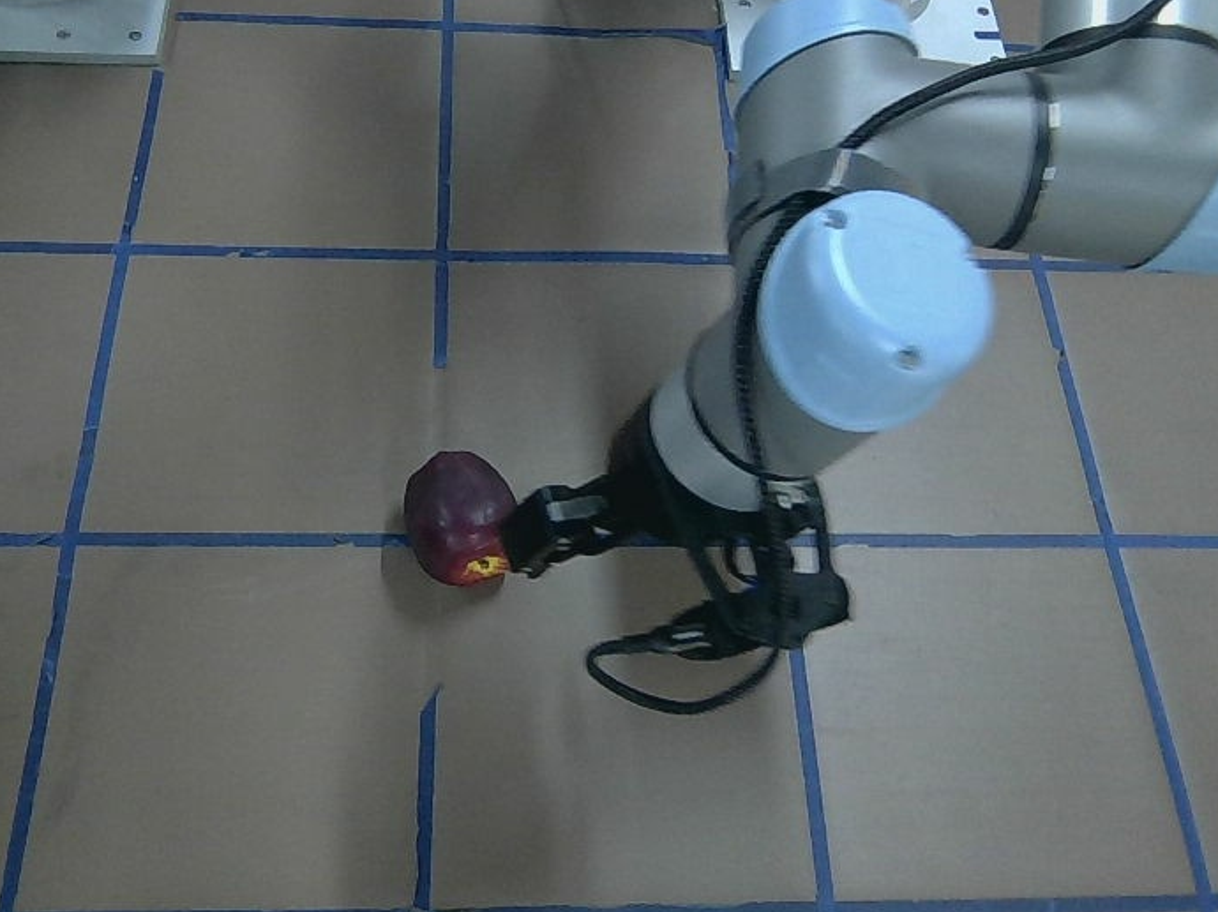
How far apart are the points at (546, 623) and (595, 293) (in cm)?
26.5
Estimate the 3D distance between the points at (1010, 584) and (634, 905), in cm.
34.3
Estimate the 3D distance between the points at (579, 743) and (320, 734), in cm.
16.6
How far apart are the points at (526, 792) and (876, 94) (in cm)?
49.5
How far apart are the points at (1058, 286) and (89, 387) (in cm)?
75.4
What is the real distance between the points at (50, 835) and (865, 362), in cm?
59.7
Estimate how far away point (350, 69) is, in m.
1.057
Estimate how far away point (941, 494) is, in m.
0.888
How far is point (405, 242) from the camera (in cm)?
97.6
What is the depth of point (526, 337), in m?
0.938
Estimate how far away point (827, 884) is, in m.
0.753
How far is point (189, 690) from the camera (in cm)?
79.5
